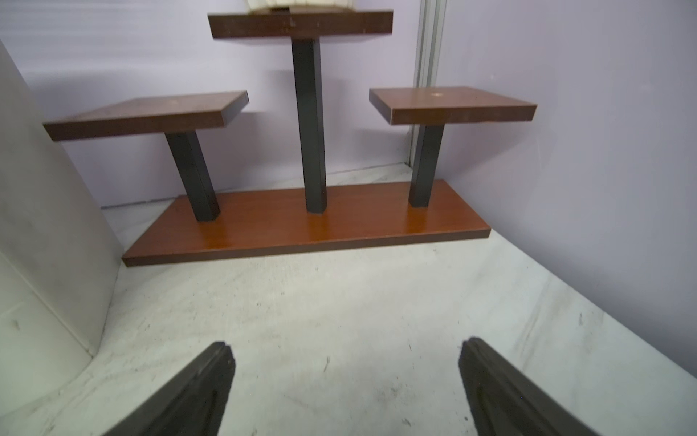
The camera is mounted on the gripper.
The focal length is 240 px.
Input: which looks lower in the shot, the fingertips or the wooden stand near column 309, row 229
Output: the fingertips
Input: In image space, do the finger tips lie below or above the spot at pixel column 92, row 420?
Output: above
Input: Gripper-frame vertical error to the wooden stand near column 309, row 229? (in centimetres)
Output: 8.0 down
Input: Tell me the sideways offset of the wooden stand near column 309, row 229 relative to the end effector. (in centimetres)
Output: 5.0 left
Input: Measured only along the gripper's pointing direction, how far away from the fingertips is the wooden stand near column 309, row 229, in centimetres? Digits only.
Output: 22.7
